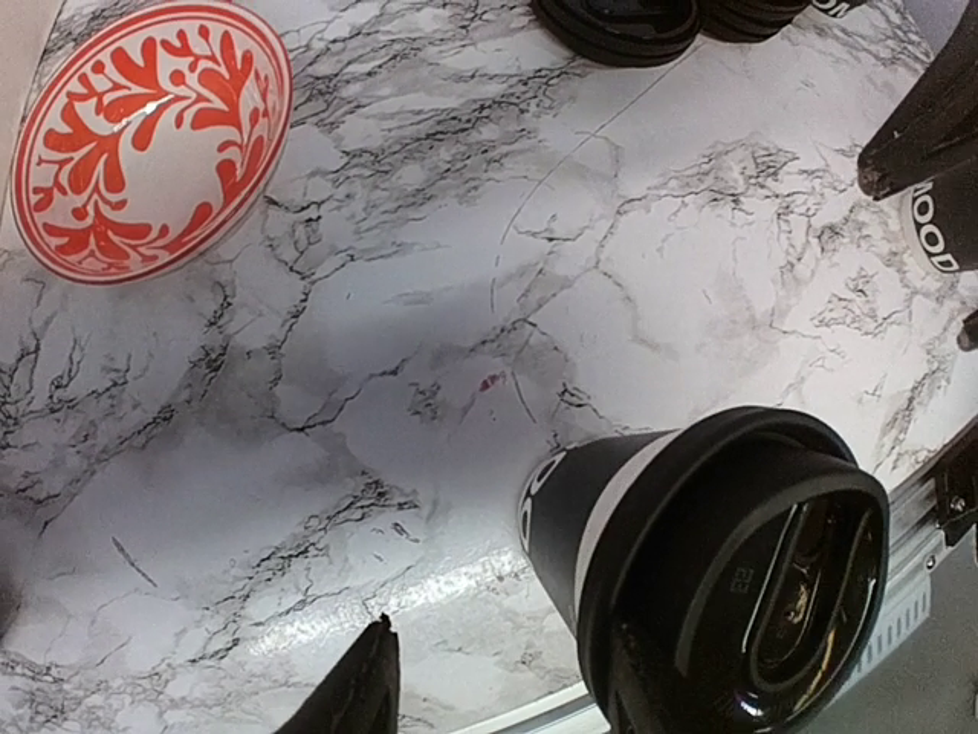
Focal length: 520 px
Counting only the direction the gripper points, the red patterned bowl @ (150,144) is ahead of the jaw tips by 13 cm.
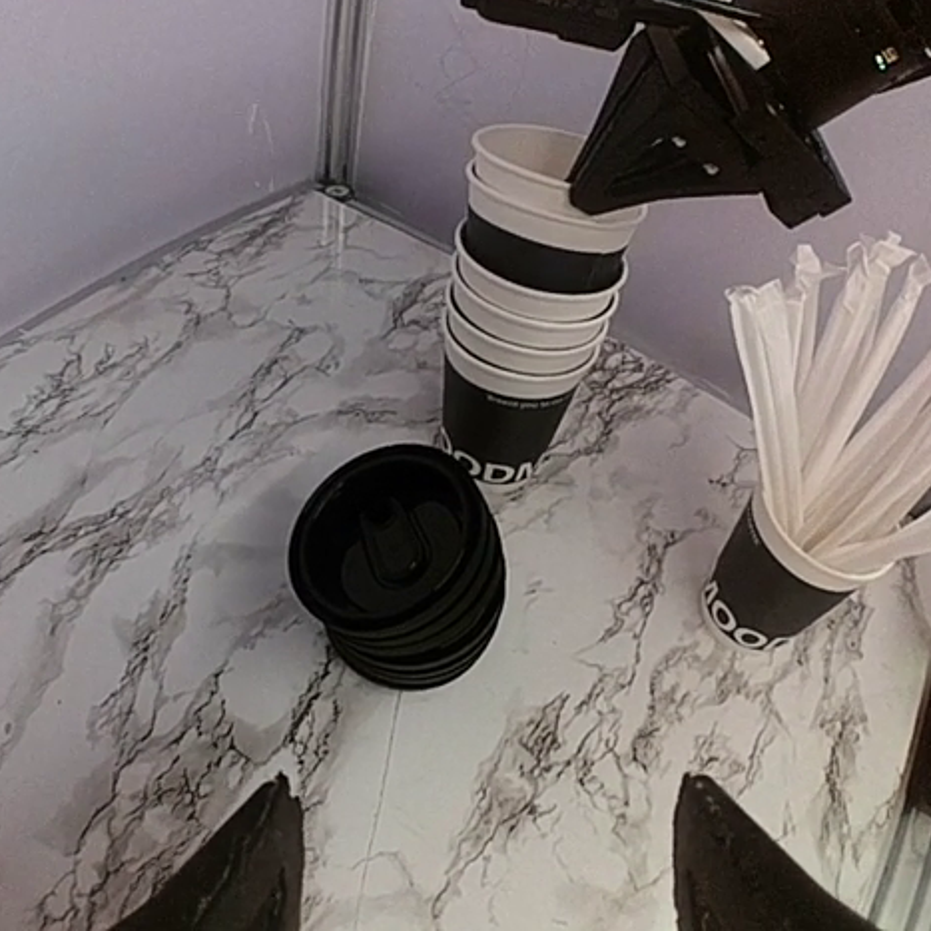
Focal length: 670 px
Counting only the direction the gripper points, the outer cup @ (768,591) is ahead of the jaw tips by 20 cm.
